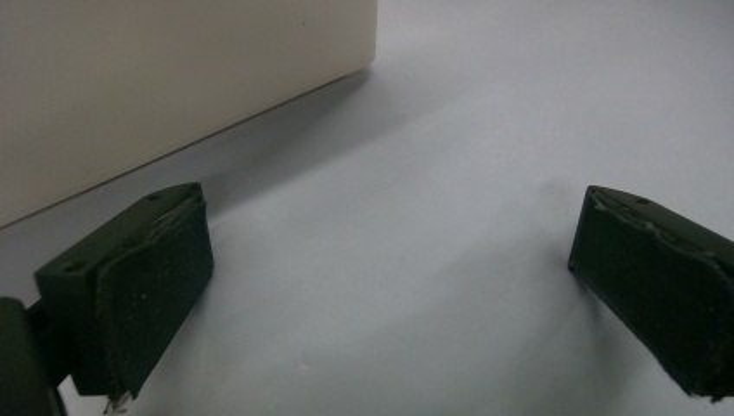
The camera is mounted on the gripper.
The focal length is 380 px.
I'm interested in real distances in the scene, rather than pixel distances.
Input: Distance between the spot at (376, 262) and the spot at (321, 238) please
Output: 1.6 cm
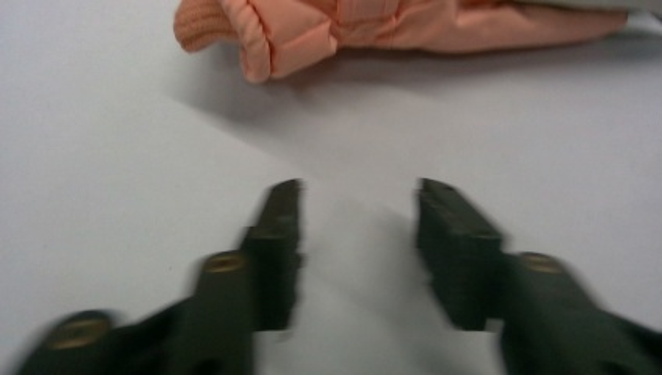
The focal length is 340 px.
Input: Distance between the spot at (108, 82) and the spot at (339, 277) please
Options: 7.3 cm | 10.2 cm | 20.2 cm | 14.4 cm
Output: 14.4 cm
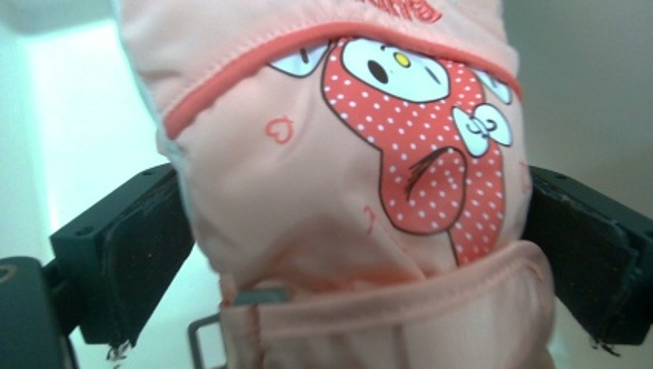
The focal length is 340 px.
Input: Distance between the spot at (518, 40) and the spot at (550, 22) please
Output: 2.1 cm
